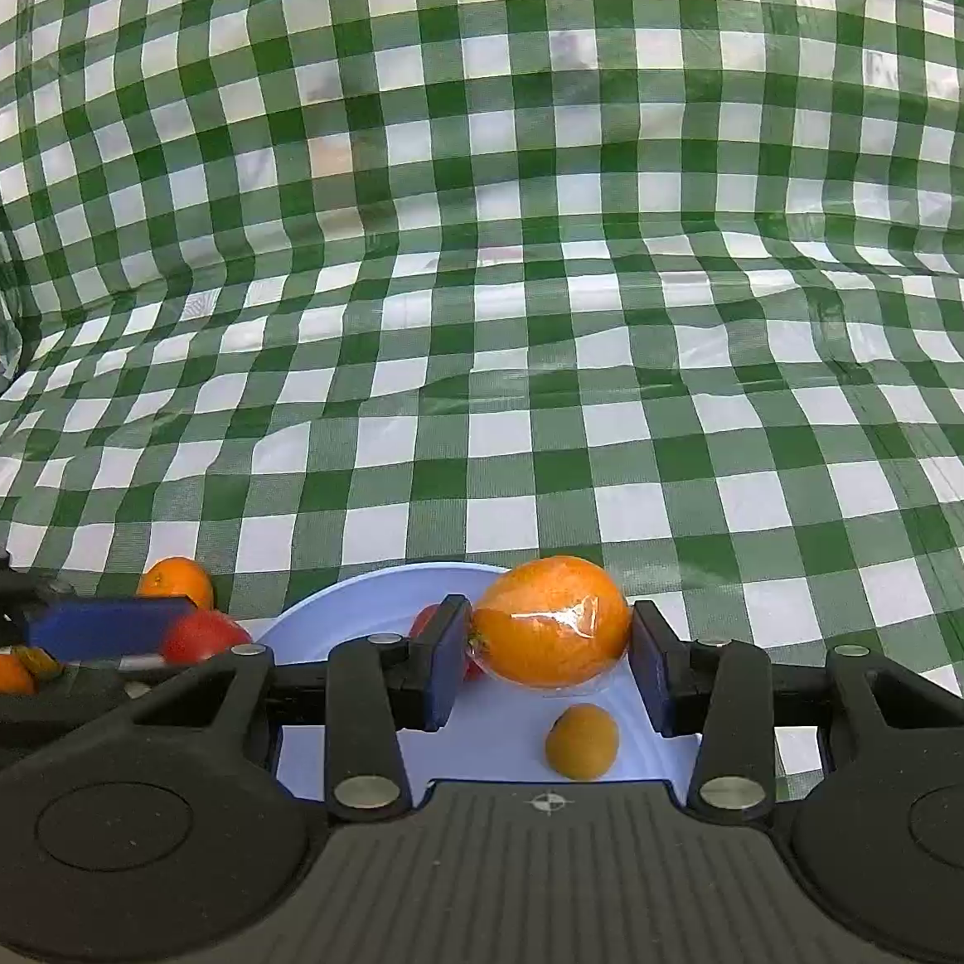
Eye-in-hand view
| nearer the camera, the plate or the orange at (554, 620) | The orange. |
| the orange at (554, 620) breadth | 36 mm. |
